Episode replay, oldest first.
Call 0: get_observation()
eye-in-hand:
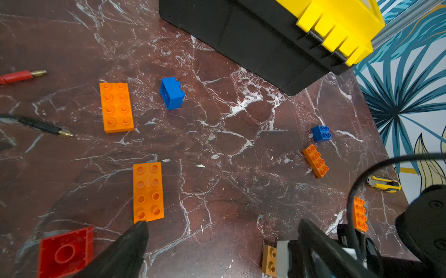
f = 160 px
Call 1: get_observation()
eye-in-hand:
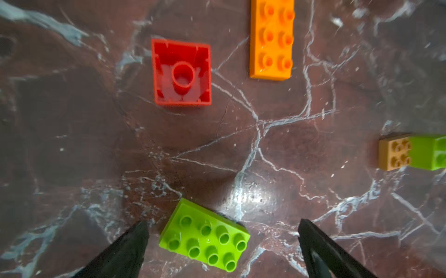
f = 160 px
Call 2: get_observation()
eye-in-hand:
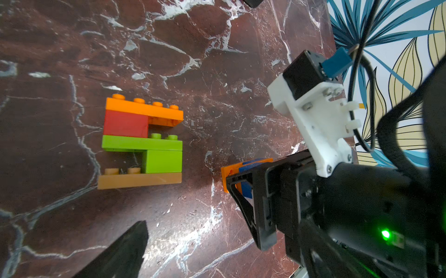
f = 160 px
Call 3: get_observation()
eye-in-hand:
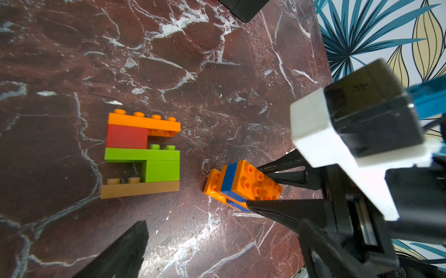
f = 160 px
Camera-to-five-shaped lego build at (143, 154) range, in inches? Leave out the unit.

5.7

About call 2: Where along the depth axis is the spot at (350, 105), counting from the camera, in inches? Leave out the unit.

4.5

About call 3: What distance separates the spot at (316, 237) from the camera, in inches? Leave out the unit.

3.1

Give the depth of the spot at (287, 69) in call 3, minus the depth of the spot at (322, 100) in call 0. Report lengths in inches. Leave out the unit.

-2.5

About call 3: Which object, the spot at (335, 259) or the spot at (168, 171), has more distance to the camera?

spot at (168, 171)

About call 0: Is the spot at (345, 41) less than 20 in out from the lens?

yes

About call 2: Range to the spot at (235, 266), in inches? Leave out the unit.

8.2

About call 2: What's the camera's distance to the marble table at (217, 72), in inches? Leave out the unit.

9.1

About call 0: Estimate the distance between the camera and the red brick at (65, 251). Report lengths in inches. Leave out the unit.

5.6

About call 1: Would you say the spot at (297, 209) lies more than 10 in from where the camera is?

no

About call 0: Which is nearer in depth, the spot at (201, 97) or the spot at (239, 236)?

spot at (239, 236)

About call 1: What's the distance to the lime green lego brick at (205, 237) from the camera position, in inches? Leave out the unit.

4.4

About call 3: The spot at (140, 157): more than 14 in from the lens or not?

no

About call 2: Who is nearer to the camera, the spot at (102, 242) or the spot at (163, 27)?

spot at (102, 242)

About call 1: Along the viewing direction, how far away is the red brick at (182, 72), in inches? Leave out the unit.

3.7

